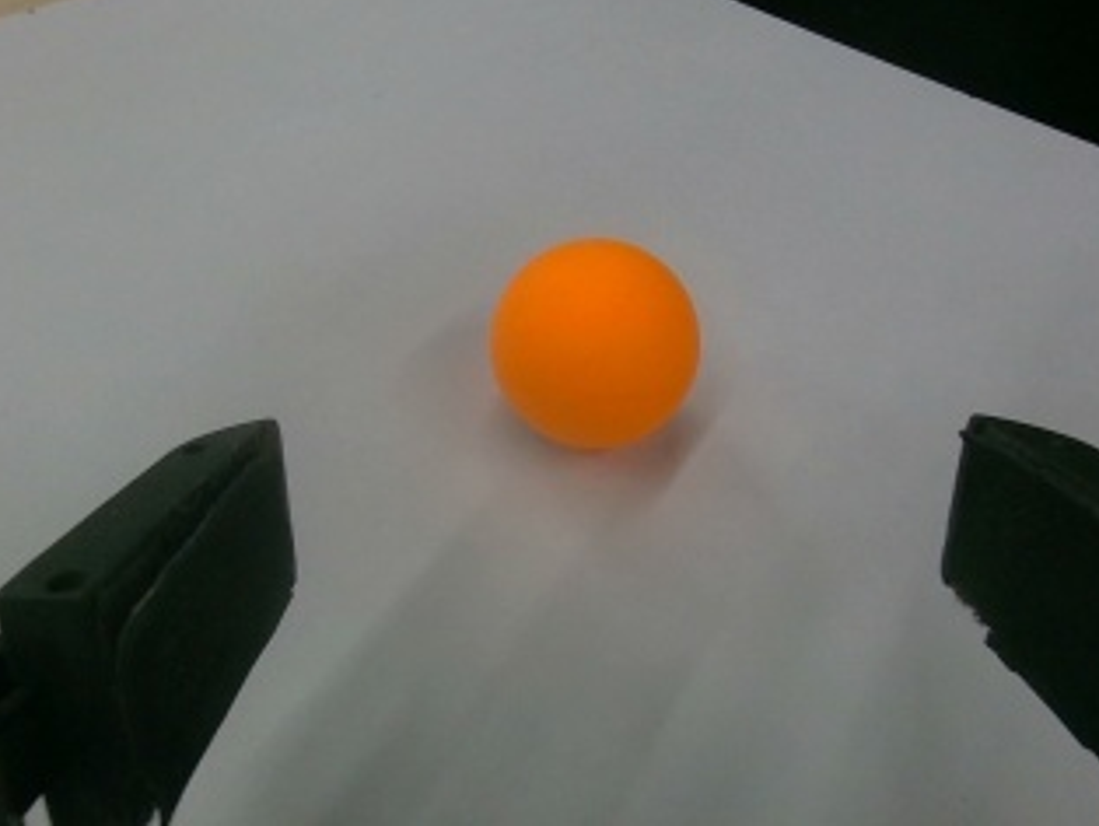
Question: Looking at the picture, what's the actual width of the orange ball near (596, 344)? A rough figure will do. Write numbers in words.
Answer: four centimetres

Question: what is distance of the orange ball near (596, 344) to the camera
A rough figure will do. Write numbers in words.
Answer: thirteen centimetres

